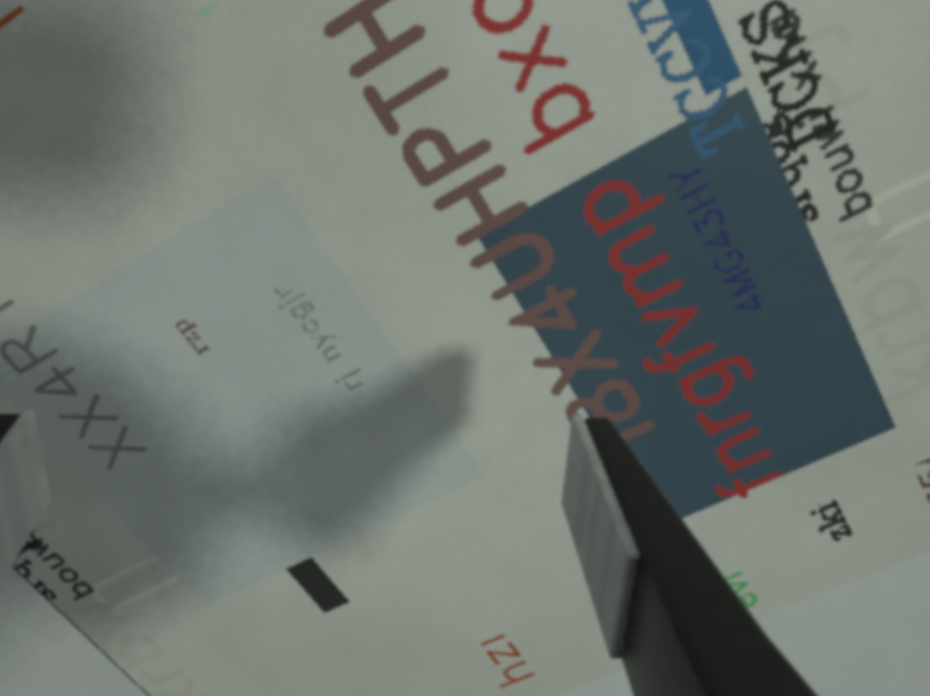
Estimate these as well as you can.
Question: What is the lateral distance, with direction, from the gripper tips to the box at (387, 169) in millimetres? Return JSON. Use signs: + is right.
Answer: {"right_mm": 11}

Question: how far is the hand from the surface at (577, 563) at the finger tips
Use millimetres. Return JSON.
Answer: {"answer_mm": 80}

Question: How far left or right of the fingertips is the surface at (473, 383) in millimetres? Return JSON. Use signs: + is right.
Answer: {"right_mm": 27}

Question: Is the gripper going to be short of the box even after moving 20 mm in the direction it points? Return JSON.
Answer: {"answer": true}

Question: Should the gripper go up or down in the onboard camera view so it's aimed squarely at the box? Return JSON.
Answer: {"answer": "up"}

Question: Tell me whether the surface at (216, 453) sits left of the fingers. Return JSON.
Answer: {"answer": true}

